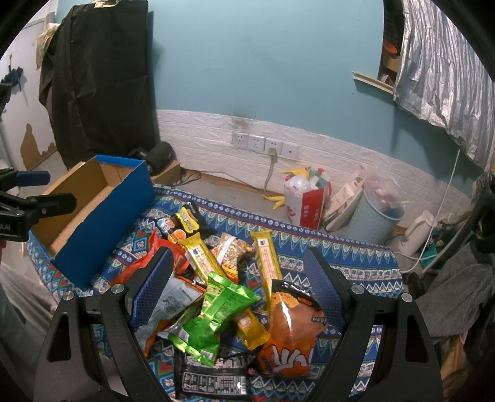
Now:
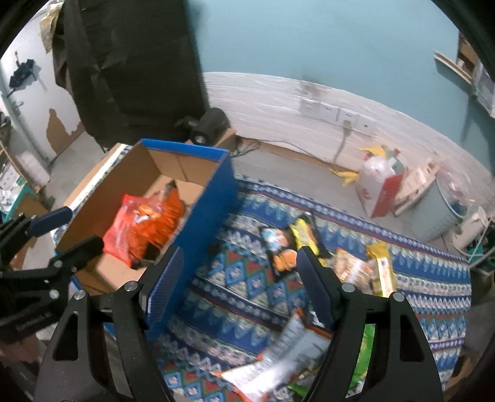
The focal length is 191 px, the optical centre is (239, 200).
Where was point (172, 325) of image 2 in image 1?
[93, 280]
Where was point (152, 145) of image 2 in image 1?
[103, 160]
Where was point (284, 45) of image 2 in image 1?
[219, 86]
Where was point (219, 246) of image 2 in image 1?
[134, 228]
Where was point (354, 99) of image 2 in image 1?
[277, 129]
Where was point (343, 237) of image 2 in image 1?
[230, 225]
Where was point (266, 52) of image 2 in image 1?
[205, 92]
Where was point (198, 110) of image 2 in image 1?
[150, 143]
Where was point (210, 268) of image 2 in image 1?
[125, 241]
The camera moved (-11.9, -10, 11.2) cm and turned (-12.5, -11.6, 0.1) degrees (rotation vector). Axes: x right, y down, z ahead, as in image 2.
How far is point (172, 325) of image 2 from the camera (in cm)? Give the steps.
In image 1: (93, 280)
Lens distortion: too large to triangulate
Estimated depth ≈ 22.9 cm
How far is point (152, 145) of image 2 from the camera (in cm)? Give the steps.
In image 1: (103, 160)
Lens distortion: too large to triangulate
Estimated depth ≈ 36.0 cm
